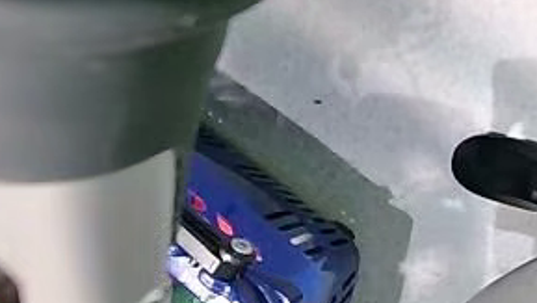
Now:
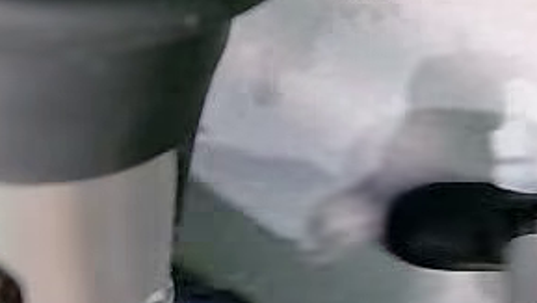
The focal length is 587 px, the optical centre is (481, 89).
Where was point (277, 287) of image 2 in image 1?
[368, 220]
